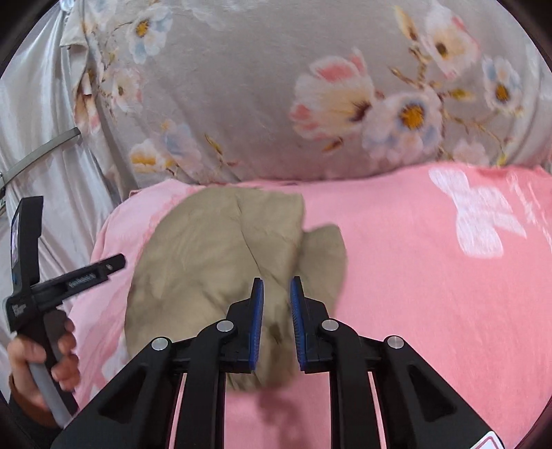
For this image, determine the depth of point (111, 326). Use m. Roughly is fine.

Somewhere near 0.31 m.

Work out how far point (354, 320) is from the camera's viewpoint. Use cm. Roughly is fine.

Approximately 24 cm.

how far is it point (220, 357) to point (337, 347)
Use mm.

Approximately 39 mm.

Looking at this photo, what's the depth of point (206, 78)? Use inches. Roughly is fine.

Around 14 in.

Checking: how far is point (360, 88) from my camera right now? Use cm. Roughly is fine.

Depth: 31 cm.

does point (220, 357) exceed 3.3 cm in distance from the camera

yes

